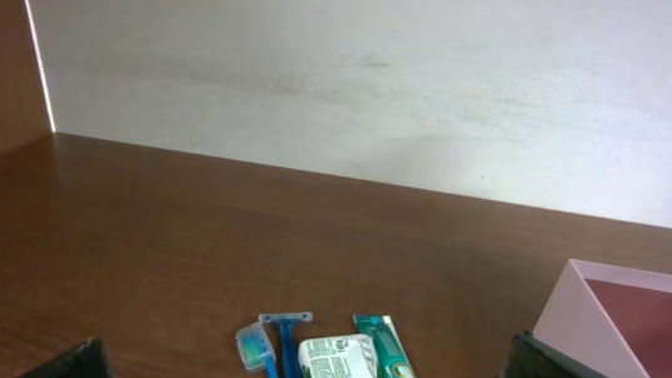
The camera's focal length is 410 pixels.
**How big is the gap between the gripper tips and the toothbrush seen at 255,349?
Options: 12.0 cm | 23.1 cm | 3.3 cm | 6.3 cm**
23.1 cm

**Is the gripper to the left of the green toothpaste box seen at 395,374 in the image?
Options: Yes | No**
Yes

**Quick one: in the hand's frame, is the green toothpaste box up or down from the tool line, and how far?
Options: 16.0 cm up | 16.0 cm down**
16.0 cm down

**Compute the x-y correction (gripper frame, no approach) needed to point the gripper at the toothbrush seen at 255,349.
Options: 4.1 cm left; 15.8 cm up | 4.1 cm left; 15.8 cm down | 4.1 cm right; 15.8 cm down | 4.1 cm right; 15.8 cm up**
4.1 cm left; 15.8 cm down

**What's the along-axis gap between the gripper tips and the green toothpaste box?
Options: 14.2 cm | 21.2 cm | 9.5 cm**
14.2 cm

